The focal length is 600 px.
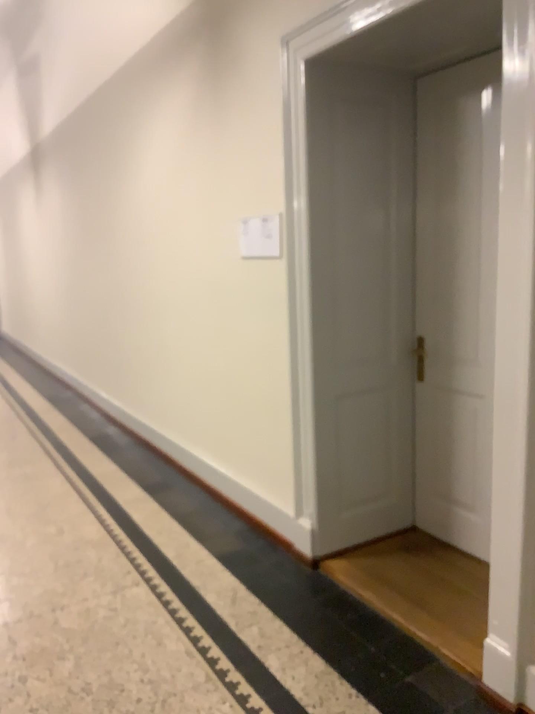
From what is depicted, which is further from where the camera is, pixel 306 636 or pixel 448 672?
pixel 306 636

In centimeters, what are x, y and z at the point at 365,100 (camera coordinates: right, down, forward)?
(46, -115, 280)

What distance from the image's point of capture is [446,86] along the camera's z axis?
2773mm

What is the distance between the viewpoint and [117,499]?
3.88m

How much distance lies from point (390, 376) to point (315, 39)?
1606mm

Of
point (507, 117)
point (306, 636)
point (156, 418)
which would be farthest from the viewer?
point (156, 418)

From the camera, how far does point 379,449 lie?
123 inches

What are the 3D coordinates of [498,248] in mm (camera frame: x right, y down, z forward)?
(706, -306, 1834)

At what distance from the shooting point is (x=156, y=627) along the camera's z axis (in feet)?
8.35

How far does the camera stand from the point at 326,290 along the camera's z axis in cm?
280

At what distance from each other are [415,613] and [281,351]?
1.34 meters

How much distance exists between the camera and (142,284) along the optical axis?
486 cm

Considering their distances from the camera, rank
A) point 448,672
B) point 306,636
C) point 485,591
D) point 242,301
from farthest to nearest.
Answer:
point 242,301 → point 485,591 → point 306,636 → point 448,672

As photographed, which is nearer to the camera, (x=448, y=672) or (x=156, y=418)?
(x=448, y=672)

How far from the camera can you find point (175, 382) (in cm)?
443

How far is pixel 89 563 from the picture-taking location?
3094mm

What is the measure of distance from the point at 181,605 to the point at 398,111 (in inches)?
99.2

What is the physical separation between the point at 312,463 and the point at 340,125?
1.57m

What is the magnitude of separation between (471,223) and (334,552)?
1.71 meters

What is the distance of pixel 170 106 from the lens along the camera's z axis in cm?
401

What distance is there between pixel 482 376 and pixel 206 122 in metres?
2.16

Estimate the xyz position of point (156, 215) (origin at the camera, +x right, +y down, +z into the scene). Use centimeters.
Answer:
(-82, -100, 448)

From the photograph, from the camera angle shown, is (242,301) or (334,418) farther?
(242,301)
